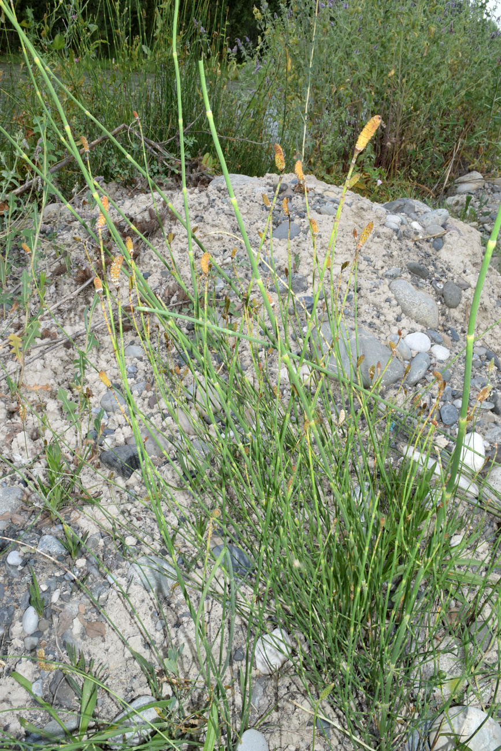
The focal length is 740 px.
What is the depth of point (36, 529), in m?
0.85
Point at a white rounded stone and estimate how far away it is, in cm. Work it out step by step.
Position in the image: (272, 651)
Opposite edges: (261, 672), (282, 631)
Size in the image = sqrt((282 - 261)^2 + (672 - 631)^2) = 46 px
True size ≈ 4.7 cm
Depth = focal length * true size / size in the image = 740 * 4.7 / 46 = 75.6 cm
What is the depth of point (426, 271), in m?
1.19
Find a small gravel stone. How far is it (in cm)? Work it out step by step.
Position in the image: (154, 575)
Opposite edges: (132, 563), (173, 584)
Size in the image = sqrt((173 - 132)^2 + (584 - 563)^2) = 46 px
True size ≈ 5.0 cm
Depth = focal length * true size / size in the image = 740 * 5.0 / 46 = 80.4 cm
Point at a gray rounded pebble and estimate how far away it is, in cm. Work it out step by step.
Position in the image: (415, 303)
Opposite edges: (391, 282), (437, 324)
Size in the image = sqrt((437 - 391)^2 + (324 - 282)^2) = 62 px
True size ≈ 9.5 cm
Depth = focal length * true size / size in the image = 740 * 9.5 / 62 = 113.4 cm
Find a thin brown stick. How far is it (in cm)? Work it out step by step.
Position in the image: (65, 162)
Opposite edges: (10, 194), (125, 124)
Size in the image = sqrt((125 - 10)^2 + (194 - 124)^2) = 135 px
True size ≈ 21.3 cm
Depth = focal length * true size / size in the image = 740 * 21.3 / 135 = 116.8 cm
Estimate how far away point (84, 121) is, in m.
1.40
